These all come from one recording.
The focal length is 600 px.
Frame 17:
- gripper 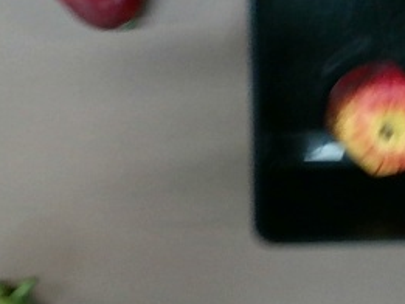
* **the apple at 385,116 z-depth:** 36.9 cm
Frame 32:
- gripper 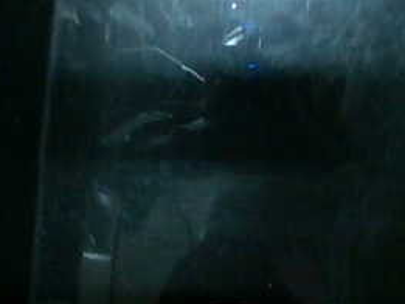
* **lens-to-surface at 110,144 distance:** 19.8 cm
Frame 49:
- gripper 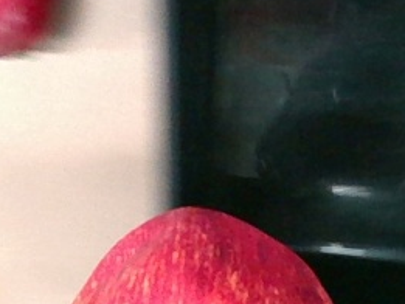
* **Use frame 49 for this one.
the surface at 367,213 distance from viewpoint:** 33.2 cm
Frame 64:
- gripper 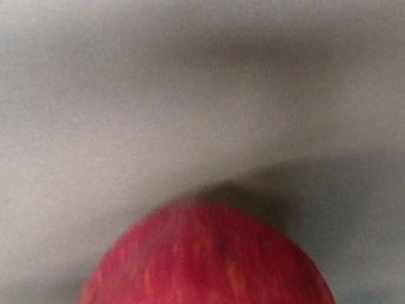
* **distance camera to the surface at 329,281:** 19.0 cm
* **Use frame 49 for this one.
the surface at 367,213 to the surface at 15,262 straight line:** 22.0 cm
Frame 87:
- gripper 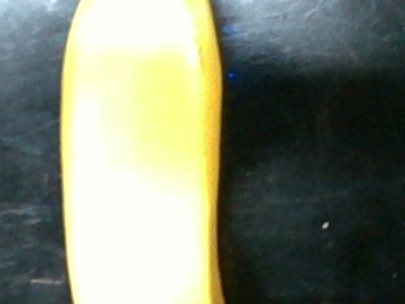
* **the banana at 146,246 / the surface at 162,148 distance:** 2.2 cm
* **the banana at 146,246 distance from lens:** 13.4 cm
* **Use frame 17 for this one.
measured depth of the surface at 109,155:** 45.9 cm
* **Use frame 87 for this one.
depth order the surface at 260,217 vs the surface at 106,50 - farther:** The surface at 260,217
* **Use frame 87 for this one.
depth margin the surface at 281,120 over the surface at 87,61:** 3.3 cm
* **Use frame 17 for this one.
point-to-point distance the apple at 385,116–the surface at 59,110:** 23.3 cm
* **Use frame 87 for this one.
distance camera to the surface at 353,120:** 16.0 cm
